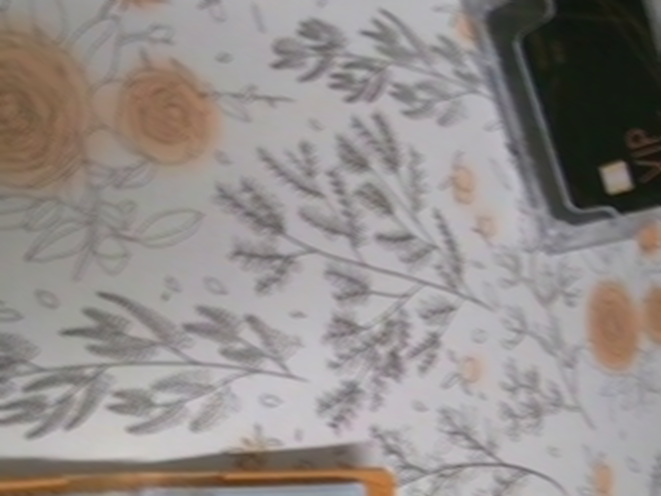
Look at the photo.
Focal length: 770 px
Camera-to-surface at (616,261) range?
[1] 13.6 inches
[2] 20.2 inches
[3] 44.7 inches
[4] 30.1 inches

1

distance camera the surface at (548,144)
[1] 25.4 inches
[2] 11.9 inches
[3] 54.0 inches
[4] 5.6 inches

2

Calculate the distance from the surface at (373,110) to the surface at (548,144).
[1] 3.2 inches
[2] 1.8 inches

1

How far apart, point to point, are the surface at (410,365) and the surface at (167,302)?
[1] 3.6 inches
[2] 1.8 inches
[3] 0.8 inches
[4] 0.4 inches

1

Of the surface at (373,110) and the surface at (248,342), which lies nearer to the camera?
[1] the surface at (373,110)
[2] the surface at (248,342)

2

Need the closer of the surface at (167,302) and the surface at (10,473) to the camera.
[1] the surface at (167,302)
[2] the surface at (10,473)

2

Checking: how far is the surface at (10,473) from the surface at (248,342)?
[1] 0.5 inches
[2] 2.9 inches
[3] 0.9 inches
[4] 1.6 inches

2

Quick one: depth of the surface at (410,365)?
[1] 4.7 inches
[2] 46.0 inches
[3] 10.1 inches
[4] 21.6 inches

3

